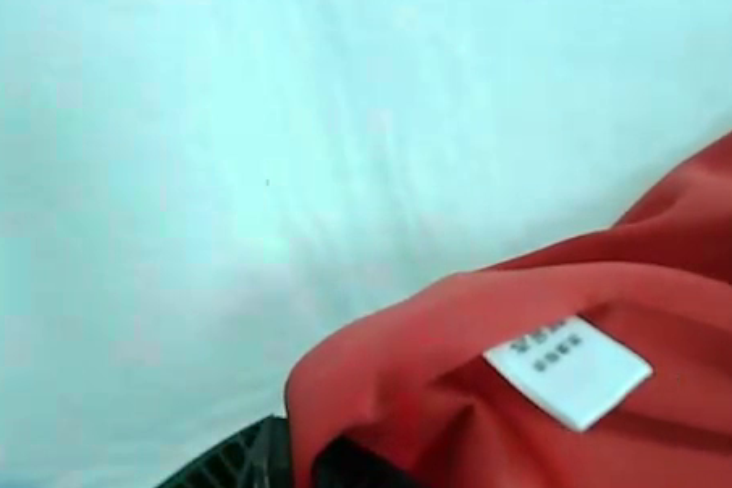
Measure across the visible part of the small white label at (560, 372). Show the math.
Physical size ≈ 1.8 cm
Endpoints: (537, 403), (596, 326)
Size in pixels = √((596 − 537)² + (403 − 326)²) = 97 px
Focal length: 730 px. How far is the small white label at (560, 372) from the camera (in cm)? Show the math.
Depth = focal length × physical size / size in pixels = 730 × 1.8 / 97 = 13.5 cm
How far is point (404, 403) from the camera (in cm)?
13.5
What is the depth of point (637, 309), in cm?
13.6
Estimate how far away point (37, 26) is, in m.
0.18
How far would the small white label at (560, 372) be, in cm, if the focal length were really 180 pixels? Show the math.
Depth = focal length × physical size / size in pixels = 180 × 1.8 / 97 = 3.3 cm
